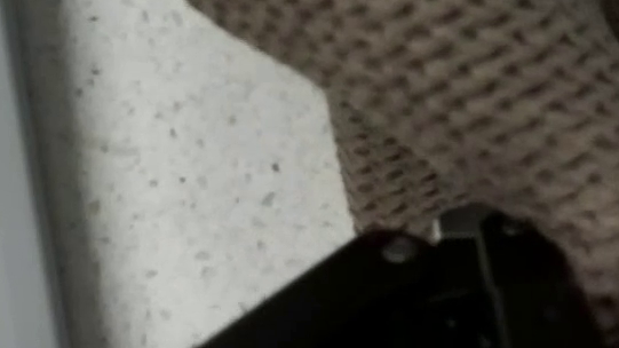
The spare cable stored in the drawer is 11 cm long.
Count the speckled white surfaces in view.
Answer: There is one speckled white surface.
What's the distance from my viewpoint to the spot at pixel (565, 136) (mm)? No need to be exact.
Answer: 116 mm
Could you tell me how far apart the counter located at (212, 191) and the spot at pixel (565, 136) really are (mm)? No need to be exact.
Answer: 98 mm
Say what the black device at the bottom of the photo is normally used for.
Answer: Gripping and picking things up
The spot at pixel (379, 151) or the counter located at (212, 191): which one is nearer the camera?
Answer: the spot at pixel (379, 151)
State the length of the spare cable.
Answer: The spare cable is 11 cm long.
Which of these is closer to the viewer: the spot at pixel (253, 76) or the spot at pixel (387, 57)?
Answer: the spot at pixel (387, 57)
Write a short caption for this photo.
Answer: A black gripper reaches toward a brown textured cloth on a pale speckled surface.
